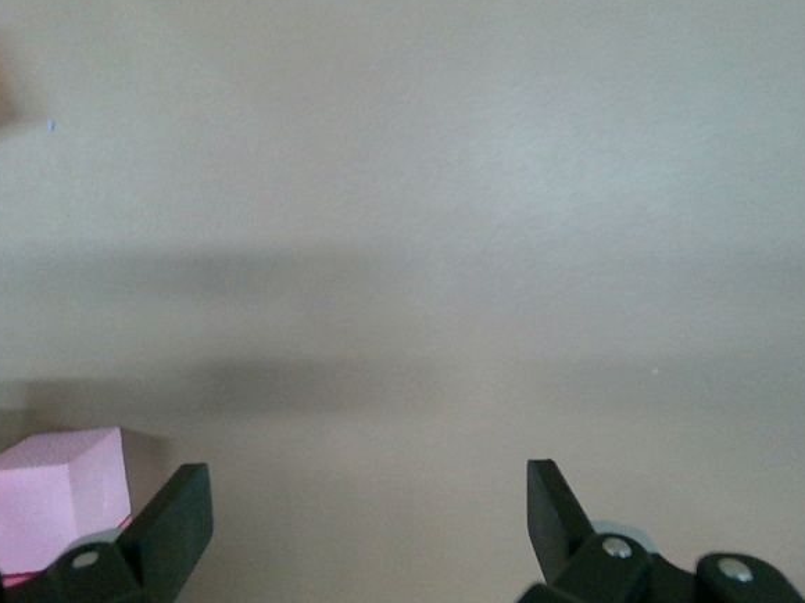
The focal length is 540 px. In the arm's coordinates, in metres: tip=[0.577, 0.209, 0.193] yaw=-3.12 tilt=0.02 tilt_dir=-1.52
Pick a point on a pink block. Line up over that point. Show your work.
Pink block: pixel (45, 495)
Spot straight below the gripper: (386, 332)
Error right in the image: about -0.196 m
Error up in the image: about -0.079 m
Image right, in the arm's axes = (cos(yaw), sin(yaw)) = (cos(-3.12), sin(-3.12)) = (-1.000, -0.022)
Image up, in the arm's axes = (-sin(yaw), cos(yaw)) = (0.022, -1.000)
Move = error right * image right + error up * image up = -0.196 * (-1.000, -0.022) + (-0.079) * (0.022, -1.000) = (0.194, 0.083) m
Target = tip + move = (0.577, 0.209) + (0.194, 0.083) = (0.771, 0.292) m
Distance to move = sqrt(0.194^2 + 0.083^2) = 0.211 m
Lined up before the move (within 0.02 m)? 0.211 >= 0.02, so no
